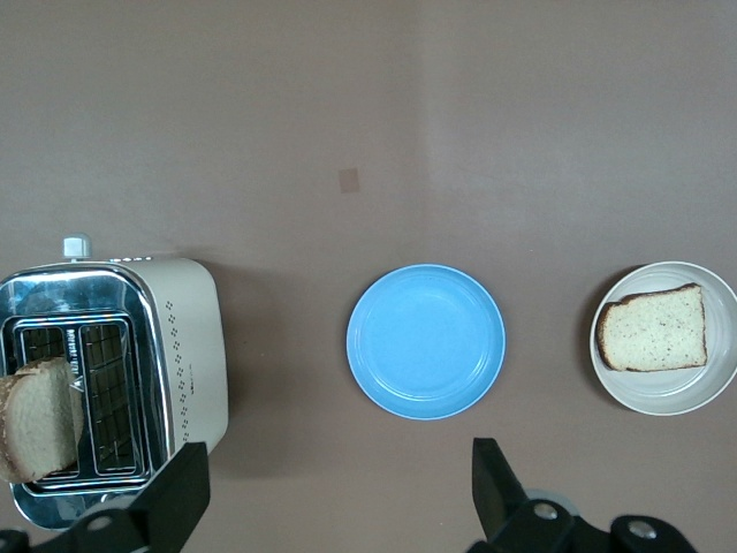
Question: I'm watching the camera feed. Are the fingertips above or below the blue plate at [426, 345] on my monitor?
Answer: below

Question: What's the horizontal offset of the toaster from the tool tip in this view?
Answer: left by 0.202 m

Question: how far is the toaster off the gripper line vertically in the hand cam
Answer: up by 0.003 m

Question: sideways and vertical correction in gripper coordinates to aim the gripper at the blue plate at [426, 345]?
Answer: right by 0.079 m, down by 0.055 m

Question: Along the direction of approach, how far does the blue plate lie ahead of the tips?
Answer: 0.405 m

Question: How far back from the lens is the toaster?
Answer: 0.395 m

